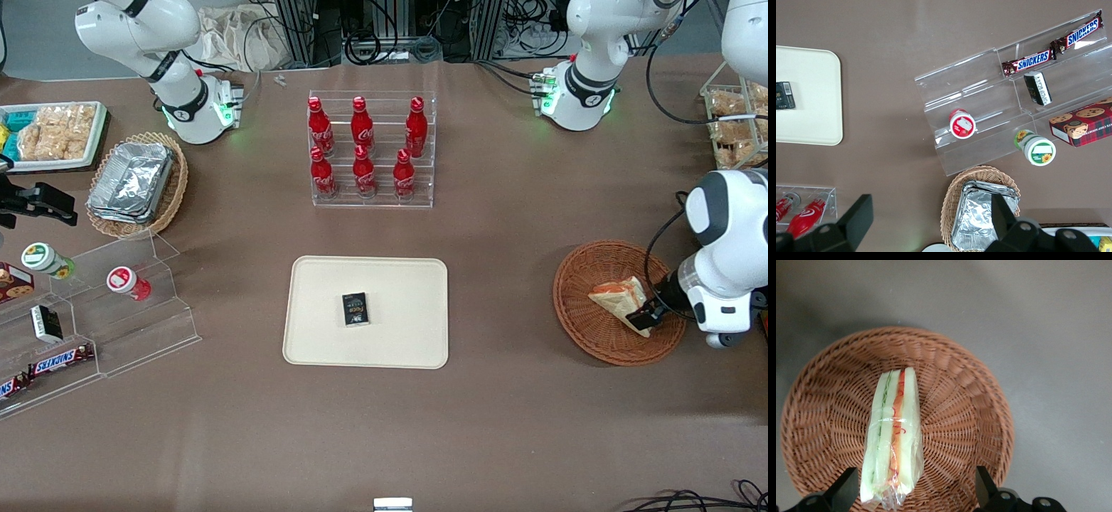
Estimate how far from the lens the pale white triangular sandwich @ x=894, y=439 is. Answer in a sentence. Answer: It's roughly 20.5 centimetres from the lens.
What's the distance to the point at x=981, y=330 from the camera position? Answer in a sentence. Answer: The point at x=981, y=330 sits about 29.3 centimetres away.
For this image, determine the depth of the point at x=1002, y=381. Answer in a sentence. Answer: The camera is 30.6 centimetres from the point at x=1002, y=381.
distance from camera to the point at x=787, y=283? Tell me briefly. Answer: About 27.2 centimetres from the camera.
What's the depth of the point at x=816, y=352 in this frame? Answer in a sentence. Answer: That's 28.8 centimetres.
